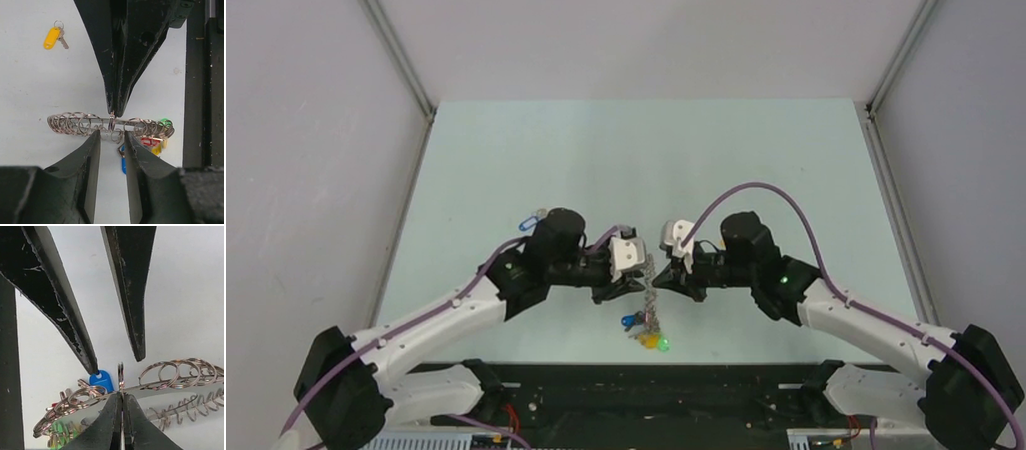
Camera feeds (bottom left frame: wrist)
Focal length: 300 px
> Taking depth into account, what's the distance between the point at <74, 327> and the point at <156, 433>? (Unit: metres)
That's roughly 0.061 m.
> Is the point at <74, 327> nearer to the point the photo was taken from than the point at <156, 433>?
no
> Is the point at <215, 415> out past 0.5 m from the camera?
no
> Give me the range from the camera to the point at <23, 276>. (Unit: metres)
Somewhere near 0.109 m.
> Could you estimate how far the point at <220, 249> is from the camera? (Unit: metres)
It's roughly 0.363 m from the lens.
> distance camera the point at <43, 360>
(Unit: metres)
Approximately 0.316 m.
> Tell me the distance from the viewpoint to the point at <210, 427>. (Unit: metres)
About 0.280 m.
